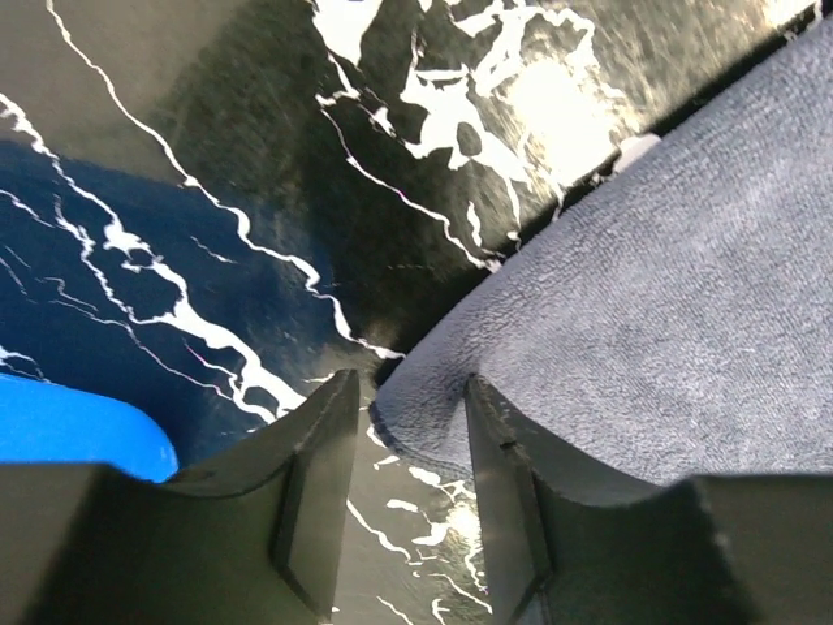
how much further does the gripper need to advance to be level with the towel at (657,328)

Looks like 0.014 m.

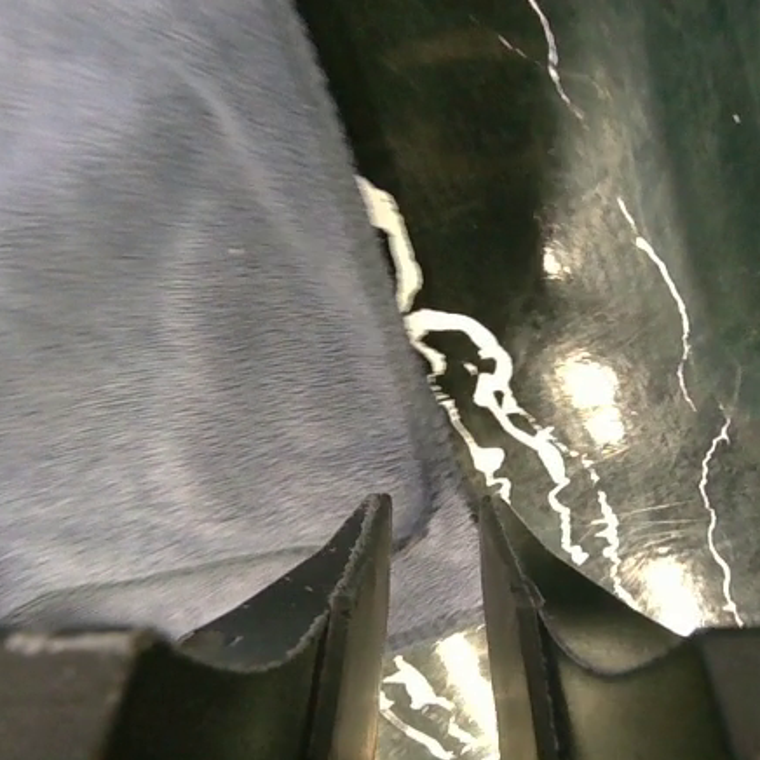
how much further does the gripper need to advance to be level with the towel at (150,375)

Looks like 0.034 m.

